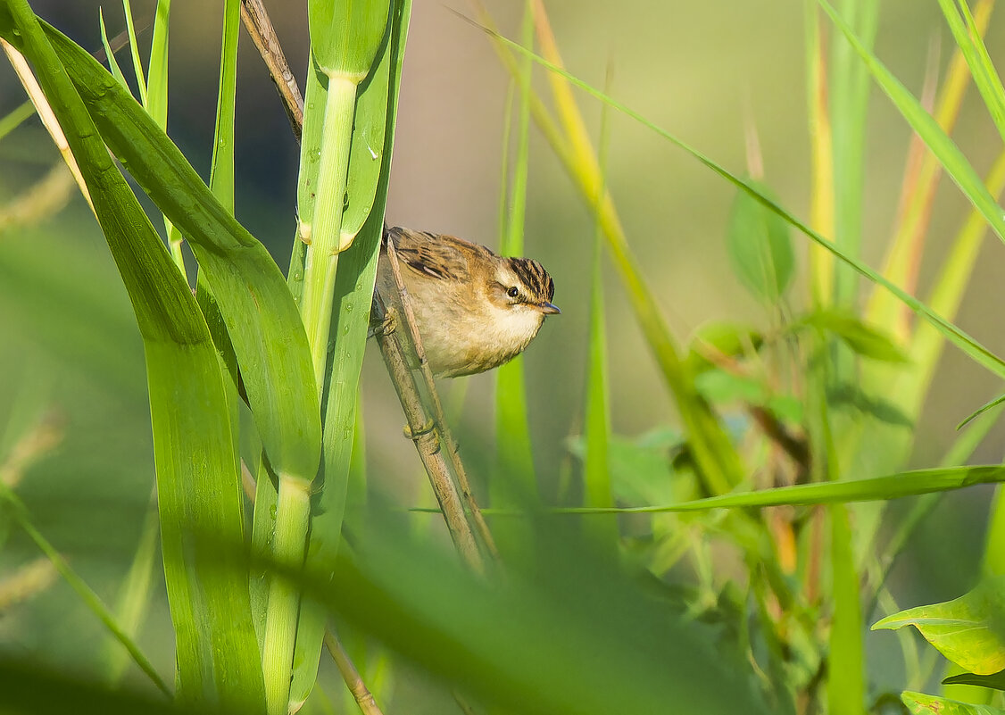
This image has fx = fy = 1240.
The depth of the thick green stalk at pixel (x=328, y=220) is 0.466 meters.
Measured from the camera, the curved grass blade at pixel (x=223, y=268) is 0.421 meters away.
